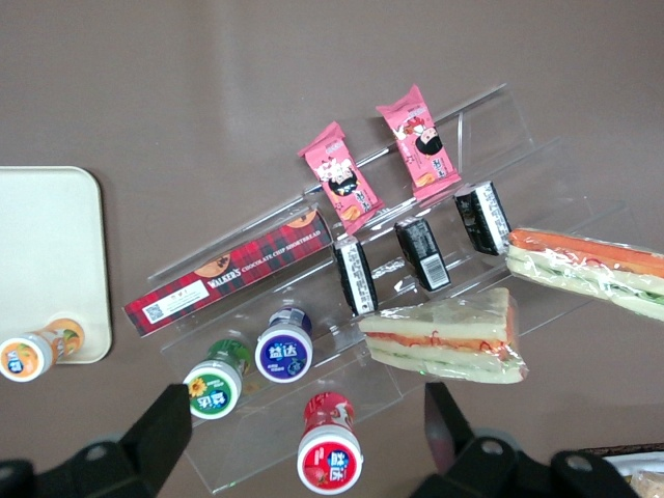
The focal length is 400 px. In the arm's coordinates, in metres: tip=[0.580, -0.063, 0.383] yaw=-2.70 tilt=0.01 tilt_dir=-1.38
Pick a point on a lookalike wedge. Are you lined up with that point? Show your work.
Lookalike wedge: at (441, 337)
Going straight down, the gripper lands at: (329, 256)
Error right in the picture ≈ 0.097 m
Error up in the picture ≈ -0.043 m
Picture right, in the arm's axes = (cos(yaw), sin(yaw)) = (cos(-2.70), sin(-2.70)) = (-0.904, -0.427)
Picture up, in the arm's axes = (-sin(yaw), cos(yaw)) = (0.427, -0.904)
Move = error right * picture right + error up * picture up = 0.097 * (-0.904, -0.427) + (-0.043) * (0.427, -0.904) = (-0.106, -0.003) m
Target = tip + move = (0.580, -0.063) + (-0.106, -0.003) = (0.474, -0.066) m
Length of the move = sqrt((-0.106)^2 + (-0.003)^2) = 0.106 m
Lined up (within 0.02 m)? 0.106 >= 0.02, so no
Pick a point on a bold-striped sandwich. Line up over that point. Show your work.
Bold-striped sandwich: at (585, 268)
Going straight down, the gripper lands at: (329, 256)
Error right in the picture ≈ 0.227 m
Error up in the picture ≈ 0.010 m (measured parallel to the ground, though from here the point appears below the landing spot)
Picture right, in the arm's axes = (cos(yaw), sin(yaw)) = (cos(-2.70), sin(-2.70)) = (-0.904, -0.427)
Picture up, in the arm's axes = (-sin(yaw), cos(yaw)) = (0.427, -0.904)
Move = error right * picture right + error up * picture up = 0.227 * (-0.904, -0.427) + 0.010 * (0.427, -0.904) = (-0.201, -0.106) m
Target = tip + move = (0.580, -0.063) + (-0.201, -0.106) = (0.379, -0.169) m
Length of the move = sqrt((-0.201)^2 + (-0.106)^2) = 0.227 m
Lined up before moving (within 0.02 m)? 0.227 >= 0.02, so no
